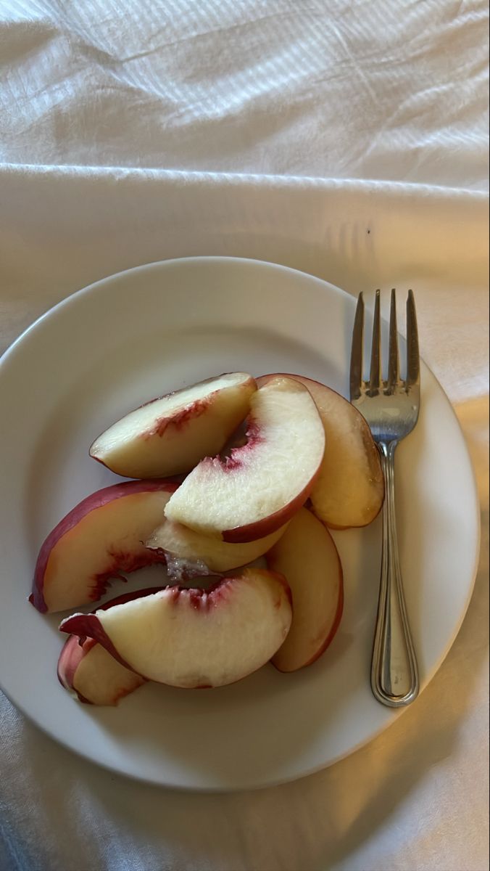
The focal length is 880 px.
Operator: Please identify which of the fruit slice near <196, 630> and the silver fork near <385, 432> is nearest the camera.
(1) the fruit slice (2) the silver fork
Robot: 1
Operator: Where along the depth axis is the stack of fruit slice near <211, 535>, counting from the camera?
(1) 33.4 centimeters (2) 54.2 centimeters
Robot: 1
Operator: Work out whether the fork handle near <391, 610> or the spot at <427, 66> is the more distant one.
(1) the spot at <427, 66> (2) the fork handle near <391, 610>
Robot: 1
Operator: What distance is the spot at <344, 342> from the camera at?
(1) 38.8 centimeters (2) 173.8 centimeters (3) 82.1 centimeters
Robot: 1
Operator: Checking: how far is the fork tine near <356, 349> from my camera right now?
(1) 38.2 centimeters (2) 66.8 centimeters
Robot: 1
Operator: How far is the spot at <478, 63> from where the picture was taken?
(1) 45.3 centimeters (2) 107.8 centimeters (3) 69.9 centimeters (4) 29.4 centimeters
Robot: 1
